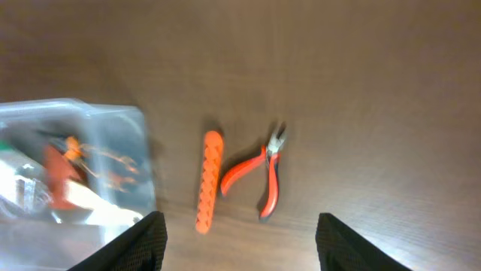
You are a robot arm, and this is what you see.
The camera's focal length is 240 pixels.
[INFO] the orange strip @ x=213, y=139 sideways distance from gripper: left 29mm
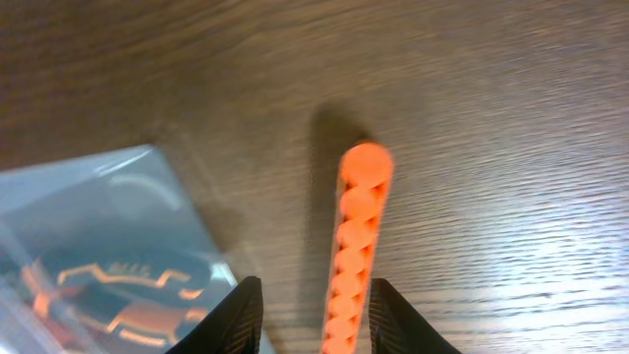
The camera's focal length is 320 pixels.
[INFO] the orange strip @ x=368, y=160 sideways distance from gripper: right 22mm
